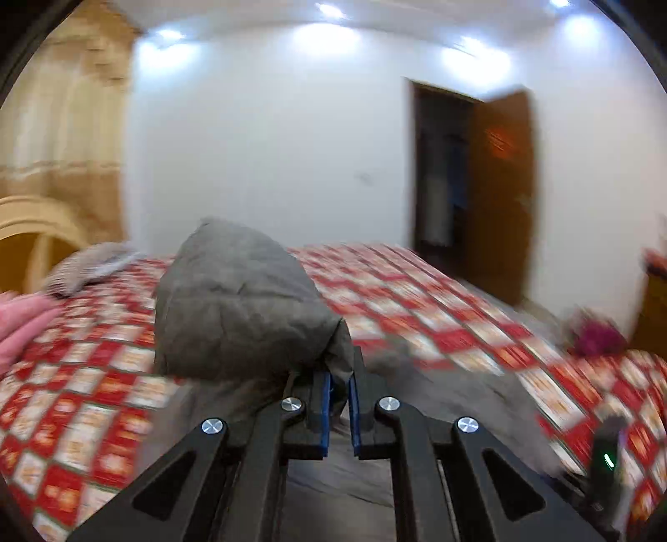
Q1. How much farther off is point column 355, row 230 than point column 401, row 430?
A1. Around 211 cm.

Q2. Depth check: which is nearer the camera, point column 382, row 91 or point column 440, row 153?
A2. Point column 382, row 91.

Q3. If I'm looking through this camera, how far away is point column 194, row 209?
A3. Around 190 cm.

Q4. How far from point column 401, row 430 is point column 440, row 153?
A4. Around 373 cm.

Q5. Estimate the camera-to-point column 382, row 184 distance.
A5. Around 207 cm.

